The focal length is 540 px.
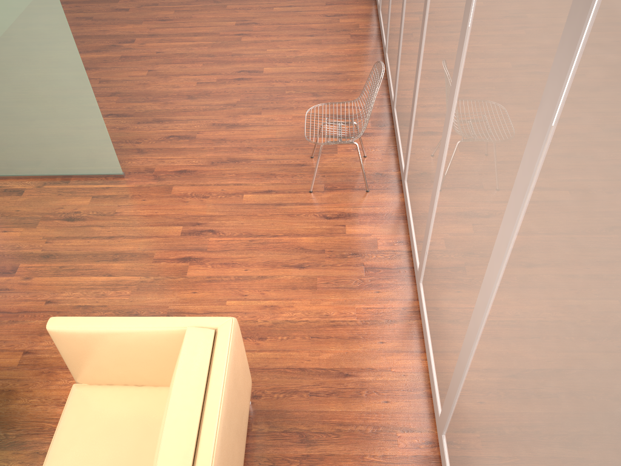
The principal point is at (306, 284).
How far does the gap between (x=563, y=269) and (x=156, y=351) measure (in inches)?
70.7

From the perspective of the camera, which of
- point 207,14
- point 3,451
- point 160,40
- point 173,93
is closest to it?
point 3,451

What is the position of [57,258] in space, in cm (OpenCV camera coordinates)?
(-178, -19, 382)

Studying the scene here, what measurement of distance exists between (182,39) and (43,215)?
300cm

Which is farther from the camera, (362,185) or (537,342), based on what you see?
(362,185)

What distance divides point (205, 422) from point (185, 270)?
180 cm

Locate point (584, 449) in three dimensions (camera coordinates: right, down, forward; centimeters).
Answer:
(62, 37, 120)

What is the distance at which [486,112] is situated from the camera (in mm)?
1943

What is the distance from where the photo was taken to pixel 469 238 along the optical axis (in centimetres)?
219

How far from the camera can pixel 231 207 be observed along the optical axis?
13.5 ft

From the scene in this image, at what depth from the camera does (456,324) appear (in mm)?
2421

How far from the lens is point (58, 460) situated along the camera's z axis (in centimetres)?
238

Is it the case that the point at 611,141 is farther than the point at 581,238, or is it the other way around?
the point at 581,238

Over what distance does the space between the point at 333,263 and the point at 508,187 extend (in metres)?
2.04

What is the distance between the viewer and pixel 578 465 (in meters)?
1.22

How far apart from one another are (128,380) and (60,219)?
202 cm

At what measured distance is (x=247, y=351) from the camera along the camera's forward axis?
3.24 metres

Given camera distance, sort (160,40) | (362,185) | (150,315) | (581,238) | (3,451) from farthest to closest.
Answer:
(160,40)
(362,185)
(150,315)
(3,451)
(581,238)

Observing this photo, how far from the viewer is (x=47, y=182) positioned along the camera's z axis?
4.40 m

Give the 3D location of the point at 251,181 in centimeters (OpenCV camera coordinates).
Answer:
(-44, -84, 431)

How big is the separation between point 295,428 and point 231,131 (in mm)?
2912

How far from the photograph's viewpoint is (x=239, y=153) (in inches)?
180

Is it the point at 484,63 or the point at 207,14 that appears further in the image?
the point at 207,14
